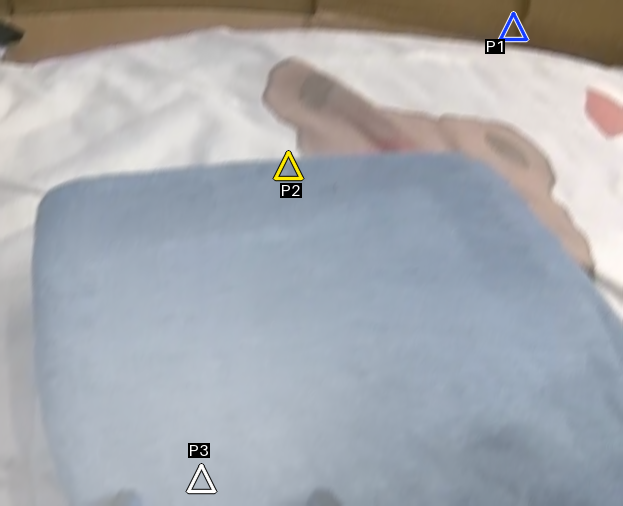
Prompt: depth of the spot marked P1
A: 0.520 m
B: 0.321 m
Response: A

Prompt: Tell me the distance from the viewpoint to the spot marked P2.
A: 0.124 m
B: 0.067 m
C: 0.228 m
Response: C

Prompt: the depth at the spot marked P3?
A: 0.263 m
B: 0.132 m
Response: B

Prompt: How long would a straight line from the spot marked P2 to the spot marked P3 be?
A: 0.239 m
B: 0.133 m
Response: B

